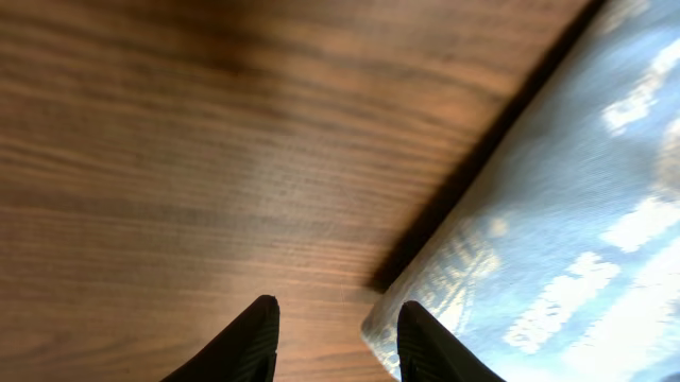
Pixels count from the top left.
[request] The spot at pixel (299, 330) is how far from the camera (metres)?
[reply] 0.188
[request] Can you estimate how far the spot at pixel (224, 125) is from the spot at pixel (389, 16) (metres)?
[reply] 0.062
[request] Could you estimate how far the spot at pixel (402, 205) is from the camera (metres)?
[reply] 0.143
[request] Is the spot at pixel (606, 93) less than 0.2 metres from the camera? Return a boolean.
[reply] True
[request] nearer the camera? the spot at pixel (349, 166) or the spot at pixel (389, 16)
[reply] spot at pixel (389, 16)
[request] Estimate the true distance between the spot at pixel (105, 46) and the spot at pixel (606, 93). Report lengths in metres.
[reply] 0.152
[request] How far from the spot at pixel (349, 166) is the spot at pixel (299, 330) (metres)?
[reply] 0.108
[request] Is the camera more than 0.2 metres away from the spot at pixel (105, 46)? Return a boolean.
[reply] False
